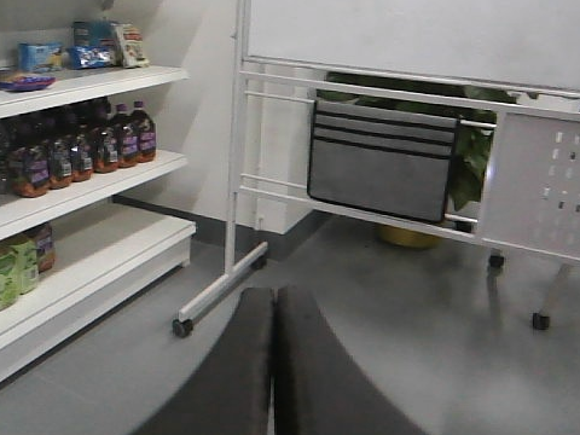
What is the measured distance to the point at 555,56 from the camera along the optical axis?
1.403 m

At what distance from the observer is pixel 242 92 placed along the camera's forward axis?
1.762 meters

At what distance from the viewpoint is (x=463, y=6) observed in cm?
144.6

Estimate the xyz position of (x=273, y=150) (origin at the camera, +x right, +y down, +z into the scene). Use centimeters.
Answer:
(-6.1, -24.6, 217.7)

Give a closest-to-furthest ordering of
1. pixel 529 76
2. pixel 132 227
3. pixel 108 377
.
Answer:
pixel 529 76
pixel 108 377
pixel 132 227

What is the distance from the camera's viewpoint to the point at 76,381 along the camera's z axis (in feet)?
5.170

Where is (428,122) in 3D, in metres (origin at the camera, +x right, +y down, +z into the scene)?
(0.359, -0.247, 1.555)

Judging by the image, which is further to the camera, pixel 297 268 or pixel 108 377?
pixel 297 268

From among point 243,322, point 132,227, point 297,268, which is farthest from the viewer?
point 297,268

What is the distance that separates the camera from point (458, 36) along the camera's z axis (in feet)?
4.834

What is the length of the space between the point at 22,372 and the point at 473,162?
155.5 centimetres

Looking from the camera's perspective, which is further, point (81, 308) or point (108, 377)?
point (81, 308)

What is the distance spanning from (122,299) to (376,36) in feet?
3.651

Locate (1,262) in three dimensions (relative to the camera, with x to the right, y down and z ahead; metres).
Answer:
(-0.741, 0.116, 1.539)

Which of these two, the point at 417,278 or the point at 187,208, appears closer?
the point at 417,278

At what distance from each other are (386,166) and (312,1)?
0.491 metres

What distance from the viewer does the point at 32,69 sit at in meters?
1.774

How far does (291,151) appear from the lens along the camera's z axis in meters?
2.158

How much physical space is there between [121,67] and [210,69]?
0.343 meters

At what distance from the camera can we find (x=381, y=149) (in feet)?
5.358

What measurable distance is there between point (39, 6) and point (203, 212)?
3.144 ft

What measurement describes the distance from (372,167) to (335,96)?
1.286ft

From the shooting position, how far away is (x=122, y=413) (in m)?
1.475
